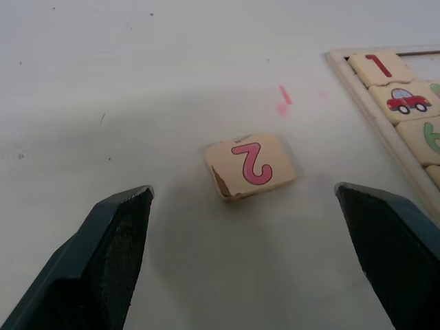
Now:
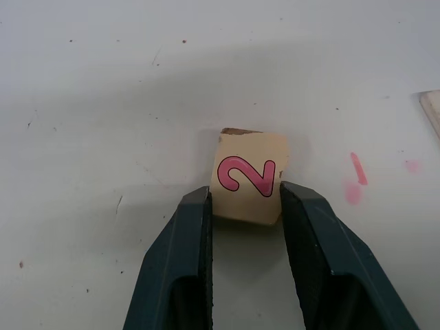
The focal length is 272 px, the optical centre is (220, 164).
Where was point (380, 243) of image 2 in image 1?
[303, 137]
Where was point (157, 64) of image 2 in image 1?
[128, 29]
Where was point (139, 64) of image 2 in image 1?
[113, 28]
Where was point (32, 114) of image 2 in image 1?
[19, 57]
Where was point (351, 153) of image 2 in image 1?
[279, 85]
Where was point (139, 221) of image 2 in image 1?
[119, 127]
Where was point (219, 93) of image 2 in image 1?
[179, 48]
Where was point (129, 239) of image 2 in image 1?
[111, 138]
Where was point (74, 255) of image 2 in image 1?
[64, 150]
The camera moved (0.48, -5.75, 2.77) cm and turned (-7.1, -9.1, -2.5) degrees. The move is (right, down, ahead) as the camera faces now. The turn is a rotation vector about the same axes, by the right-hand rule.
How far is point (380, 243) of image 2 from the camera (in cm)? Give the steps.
Match in image 1: (303, 137)
Lens distortion: small
With the camera's turn undone = (303, 137) rotated by (7.1, 9.1, 2.5) degrees = (357, 104)
Disparity in y = 104 - 243 = -139 px
Pixels from centre = 104 - 164 = -60 px
Depth = (focal length · move down - pixels from centre · move ahead) / disparity = (272 · (-5.75) - (-60) · 2.77) / (-139) = (-1564 - (-166.2)) / (-139) = -1397.8 / (-139) = 10.1 cm
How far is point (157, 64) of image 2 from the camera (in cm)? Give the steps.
Match in image 1: (128, 29)
Lens distortion: small
With the camera's turn undone = (128, 29) rotated by (7.1, 9.1, 2.5) degrees = (176, -13)
Disparity in y = -13 - 64 = -77 px
Pixels from centre = -13 - 164 = -177 px
Depth = (focal length · move down - pixels from centre · move ahead) / disparity = (272 · (-5.75) - (-177) · 2.77) / (-77) = (-1564 - (-490.29)) / (-77) = -1073.71 / (-77) = 13.9 cm
